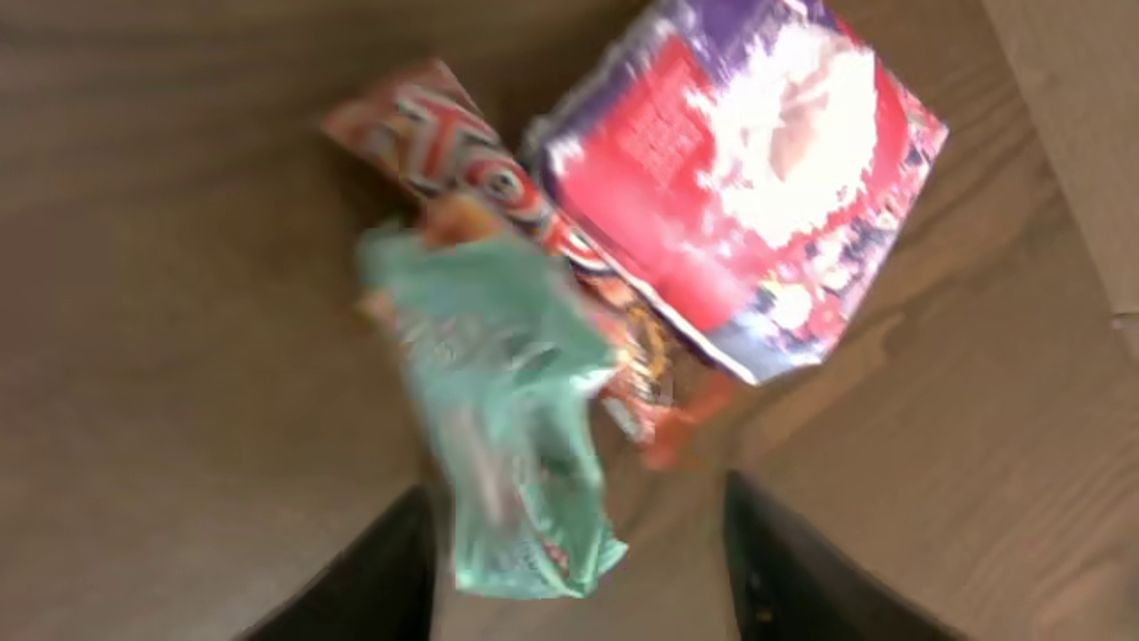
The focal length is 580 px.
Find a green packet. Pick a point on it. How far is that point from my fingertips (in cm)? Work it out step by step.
Where the fingertips would meet: at (563, 530), depth ≈ 9.5 cm
Green packet: at (508, 355), depth ≈ 17.5 cm
Forward = object depth − fingertip depth = 17.5 − 9.5 = 8.0 cm
Right of the fingertips ≈ -1.7 cm
Down from the fingertips ≈ -2.4 cm
Distance = √(forward² + right² + down²) = √(8.0² + (-1.7)² + (-2.4)²) = 8.5 cm
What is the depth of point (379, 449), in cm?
20.2
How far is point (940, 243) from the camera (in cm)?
30.5
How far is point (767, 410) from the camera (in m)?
0.258
